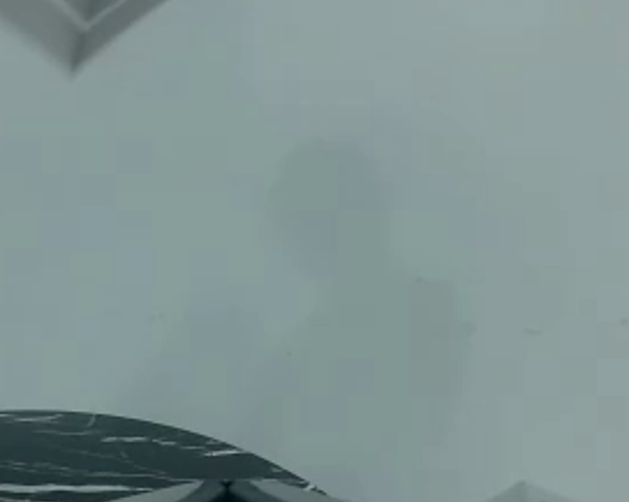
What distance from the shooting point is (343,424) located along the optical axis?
0.714 metres

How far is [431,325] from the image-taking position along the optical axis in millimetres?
739

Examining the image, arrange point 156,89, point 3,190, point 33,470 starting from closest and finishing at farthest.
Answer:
1. point 33,470
2. point 3,190
3. point 156,89

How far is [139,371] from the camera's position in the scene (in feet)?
2.468

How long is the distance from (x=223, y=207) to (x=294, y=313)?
297mm

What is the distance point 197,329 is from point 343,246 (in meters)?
0.383

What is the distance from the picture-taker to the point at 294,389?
73.2 centimetres

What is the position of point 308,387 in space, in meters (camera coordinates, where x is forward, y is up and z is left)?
(0.731, -0.297, 0.005)

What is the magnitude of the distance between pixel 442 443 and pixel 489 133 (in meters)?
0.690

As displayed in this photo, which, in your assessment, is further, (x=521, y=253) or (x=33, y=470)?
(x=521, y=253)

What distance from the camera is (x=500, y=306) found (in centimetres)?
73.7

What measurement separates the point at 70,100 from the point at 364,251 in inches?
37.25

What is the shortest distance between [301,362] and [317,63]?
2.306 feet

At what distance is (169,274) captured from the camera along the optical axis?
786mm

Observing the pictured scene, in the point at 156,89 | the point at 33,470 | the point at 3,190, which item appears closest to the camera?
the point at 33,470

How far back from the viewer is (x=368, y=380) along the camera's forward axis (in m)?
0.728

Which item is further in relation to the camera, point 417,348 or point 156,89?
point 156,89

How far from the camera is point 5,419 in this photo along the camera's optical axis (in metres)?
0.390

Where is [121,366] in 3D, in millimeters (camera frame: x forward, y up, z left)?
(756, -286, 484)

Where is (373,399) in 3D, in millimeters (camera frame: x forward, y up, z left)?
(721, -314, -137)

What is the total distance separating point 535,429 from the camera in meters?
0.689

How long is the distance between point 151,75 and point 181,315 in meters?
0.664

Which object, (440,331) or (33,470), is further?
(440,331)
